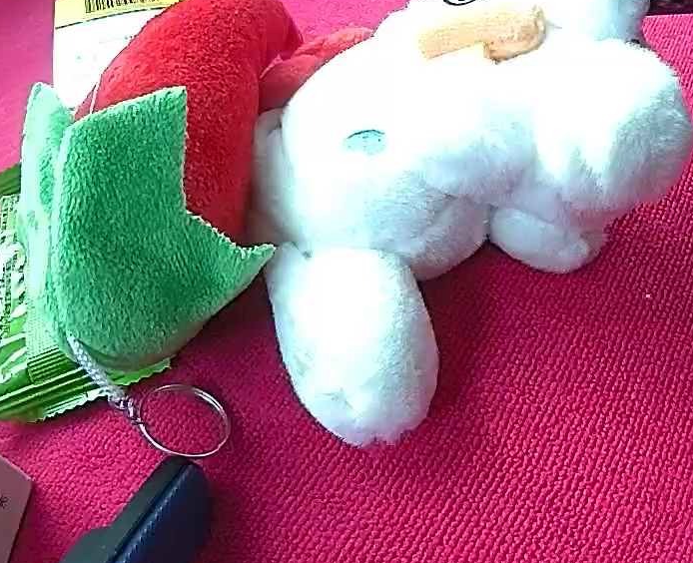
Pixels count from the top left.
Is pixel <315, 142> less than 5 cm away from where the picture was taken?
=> nope
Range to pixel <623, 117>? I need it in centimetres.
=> 8.4
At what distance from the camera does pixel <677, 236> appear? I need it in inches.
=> 5.3
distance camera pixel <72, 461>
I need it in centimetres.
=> 12.5
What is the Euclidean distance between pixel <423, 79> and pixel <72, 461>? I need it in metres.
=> 0.109
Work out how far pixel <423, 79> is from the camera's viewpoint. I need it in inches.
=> 4.2
